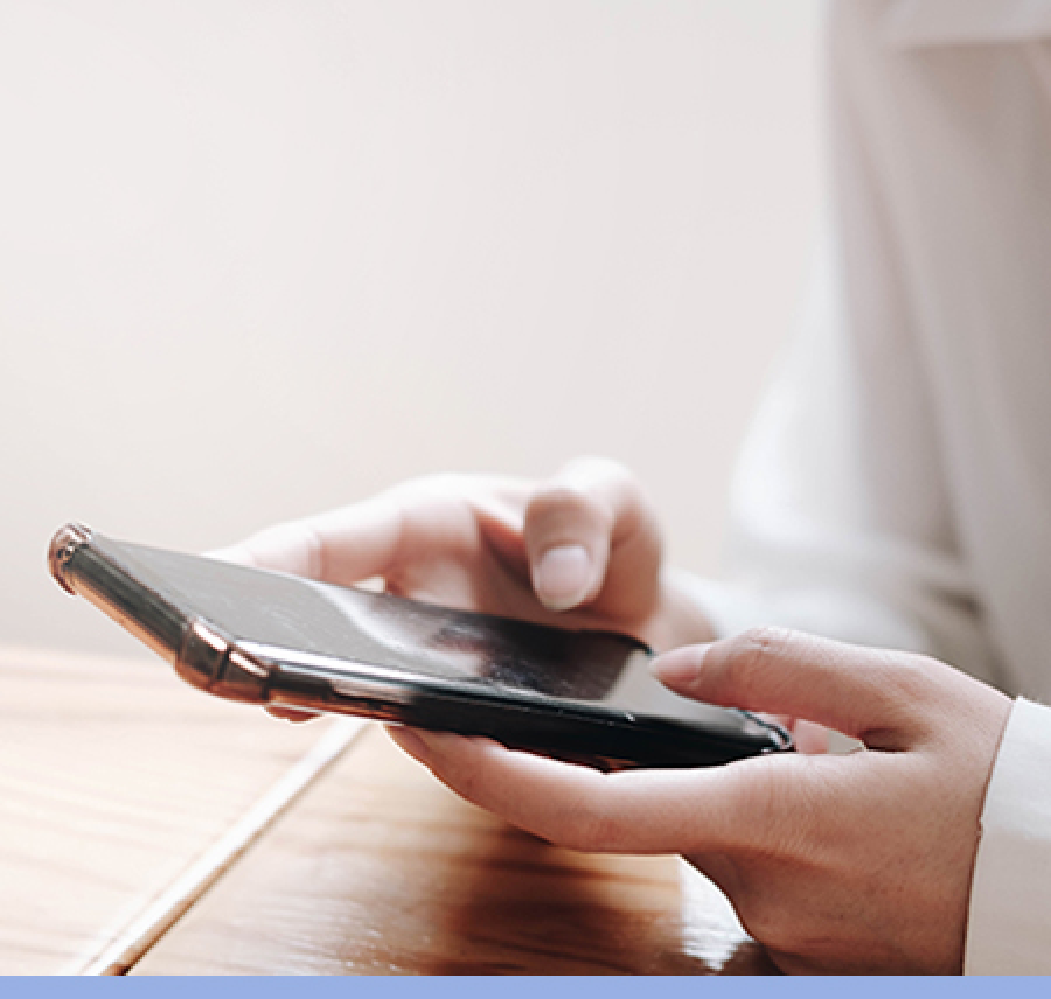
1. how far the phone case at 379,685 from the surface at 858,843
around 126 millimetres
2. Tell me the distance from the camera to the phone case.
around 330 millimetres
3. camera to the surface at 465,752 distance pls
around 350 millimetres
4. What's the additional depth of the surface at 52,783 compared with the smartphone at 400,657?
around 61 millimetres
